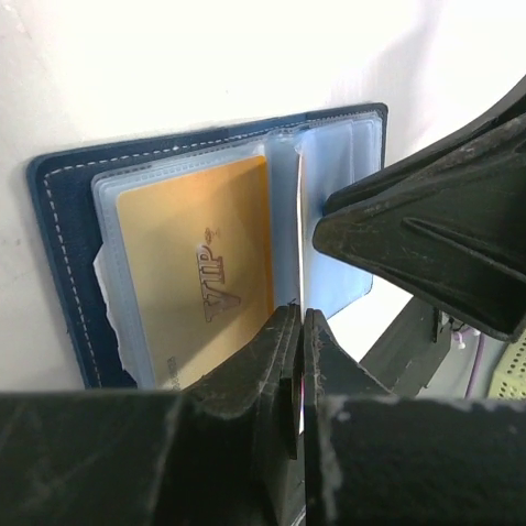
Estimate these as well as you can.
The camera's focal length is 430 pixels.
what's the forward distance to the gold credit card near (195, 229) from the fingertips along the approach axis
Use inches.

approx. 0.4 inches

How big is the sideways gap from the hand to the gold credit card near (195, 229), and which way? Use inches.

left: 1.3 inches

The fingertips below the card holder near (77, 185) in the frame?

yes

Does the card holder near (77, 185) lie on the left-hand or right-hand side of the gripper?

left

